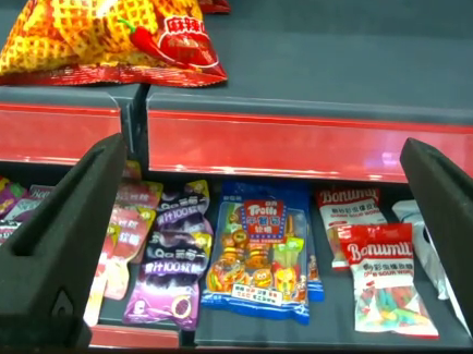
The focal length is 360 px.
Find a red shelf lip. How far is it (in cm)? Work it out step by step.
Location: (328, 135)
Edges: (366, 180), (369, 121)
Apparent size = sqrt((369 - 366)^2 + (180 - 121)^2) = 59 px
True size ≈ 3.5 cm
Distance from the camera = focal length * true size / apparent size = 360 * 3.5 / 59 = 21.4 cm
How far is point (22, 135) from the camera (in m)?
0.21
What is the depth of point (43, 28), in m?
0.19
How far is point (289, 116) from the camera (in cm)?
20.0
